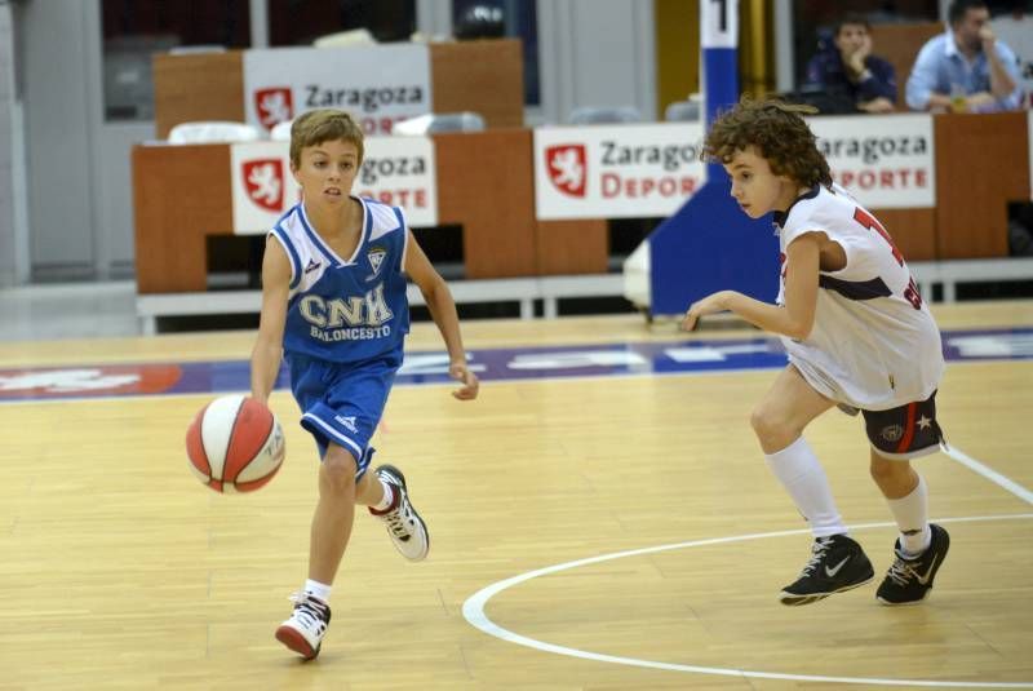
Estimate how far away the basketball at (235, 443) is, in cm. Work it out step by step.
Edges: (185, 443), (285, 443)
True size: about 25.6 cm
Size in the image = 285 - 185 = 100 px
Focal length: about 3090 px
Distance from the camera = focal length * true size / size in the image = 3090 * 25.6 / 100 = 791.0 cm
